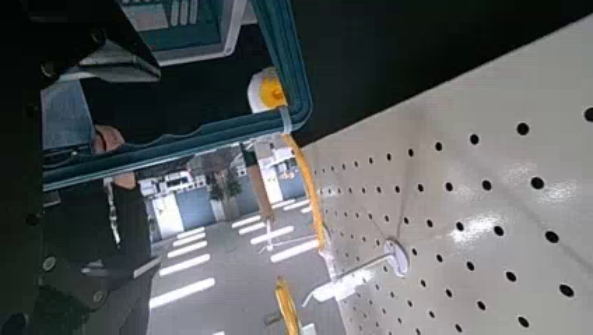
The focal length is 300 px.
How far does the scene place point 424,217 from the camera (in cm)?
24.0

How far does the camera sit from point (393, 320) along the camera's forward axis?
0.331m

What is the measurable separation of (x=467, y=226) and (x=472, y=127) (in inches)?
2.68

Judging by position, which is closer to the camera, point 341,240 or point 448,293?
point 448,293

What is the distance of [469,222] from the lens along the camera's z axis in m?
0.200

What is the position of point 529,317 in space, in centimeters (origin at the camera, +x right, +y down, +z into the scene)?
(13.6, 8.7, 17.8)

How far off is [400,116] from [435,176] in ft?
0.175

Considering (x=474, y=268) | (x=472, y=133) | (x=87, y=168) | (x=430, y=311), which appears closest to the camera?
(x=87, y=168)

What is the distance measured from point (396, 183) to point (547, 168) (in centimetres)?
12.2

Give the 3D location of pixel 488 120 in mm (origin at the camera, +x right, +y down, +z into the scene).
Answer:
(107, -28, 169)

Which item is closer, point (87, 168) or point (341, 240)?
point (87, 168)

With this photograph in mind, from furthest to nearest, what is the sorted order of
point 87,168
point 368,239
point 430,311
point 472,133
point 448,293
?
point 368,239, point 430,311, point 448,293, point 472,133, point 87,168

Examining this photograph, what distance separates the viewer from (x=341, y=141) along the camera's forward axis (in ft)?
1.095

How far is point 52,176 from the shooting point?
133mm

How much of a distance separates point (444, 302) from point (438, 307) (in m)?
0.013

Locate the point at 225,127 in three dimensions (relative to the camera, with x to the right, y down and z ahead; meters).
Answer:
(-0.038, -0.023, 0.158)

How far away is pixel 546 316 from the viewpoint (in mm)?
168

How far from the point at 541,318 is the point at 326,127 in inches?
10.78

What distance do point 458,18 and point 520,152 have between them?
92 millimetres

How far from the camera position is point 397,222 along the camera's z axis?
0.275 m

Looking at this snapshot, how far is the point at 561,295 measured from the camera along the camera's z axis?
0.158 meters

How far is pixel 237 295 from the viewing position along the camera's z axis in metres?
3.014
